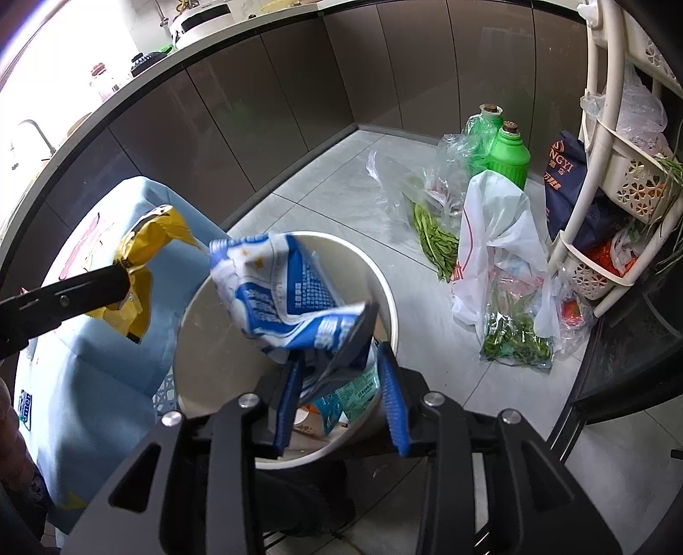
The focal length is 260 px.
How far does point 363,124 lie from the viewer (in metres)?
1.229

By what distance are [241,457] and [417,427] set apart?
0.048 metres

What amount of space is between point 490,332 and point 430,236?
327mm

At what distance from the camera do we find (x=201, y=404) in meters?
0.187

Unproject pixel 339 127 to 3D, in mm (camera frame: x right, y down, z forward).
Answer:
(-15, -826, 1211)

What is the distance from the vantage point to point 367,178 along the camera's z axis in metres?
1.019

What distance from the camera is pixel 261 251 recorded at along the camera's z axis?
124 millimetres

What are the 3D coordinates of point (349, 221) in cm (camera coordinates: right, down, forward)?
(2.6, -21.9, 90.7)

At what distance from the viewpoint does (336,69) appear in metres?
0.979

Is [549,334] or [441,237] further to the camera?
[441,237]

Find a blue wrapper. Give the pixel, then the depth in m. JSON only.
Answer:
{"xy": [281, 294], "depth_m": 0.122}

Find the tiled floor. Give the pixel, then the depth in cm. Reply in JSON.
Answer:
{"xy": [341, 188], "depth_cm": 102.3}

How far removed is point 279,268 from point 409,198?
0.739 m

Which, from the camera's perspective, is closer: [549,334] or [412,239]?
[549,334]

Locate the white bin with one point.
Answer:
[386, 299]

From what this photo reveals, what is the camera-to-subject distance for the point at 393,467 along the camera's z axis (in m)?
0.484

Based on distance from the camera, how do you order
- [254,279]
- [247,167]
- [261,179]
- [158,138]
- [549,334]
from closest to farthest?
[254,279], [549,334], [158,138], [247,167], [261,179]

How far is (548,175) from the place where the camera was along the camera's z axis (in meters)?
0.475

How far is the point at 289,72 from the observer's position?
0.842m

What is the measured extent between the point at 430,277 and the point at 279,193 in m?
0.777
